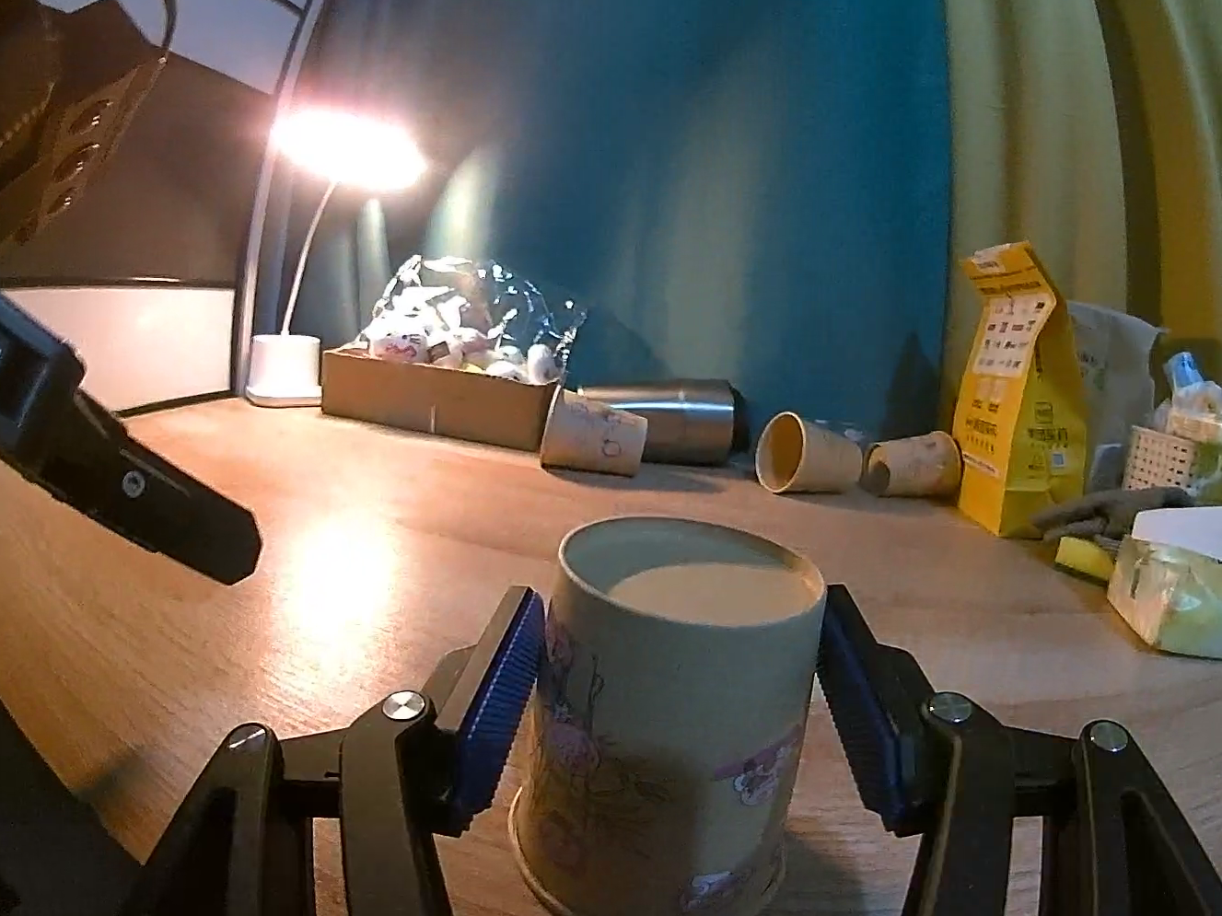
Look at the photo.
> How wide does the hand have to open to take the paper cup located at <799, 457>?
0.062 m.
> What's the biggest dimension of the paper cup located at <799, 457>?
0.100 m.
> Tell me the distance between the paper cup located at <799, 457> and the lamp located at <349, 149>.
0.597 m.
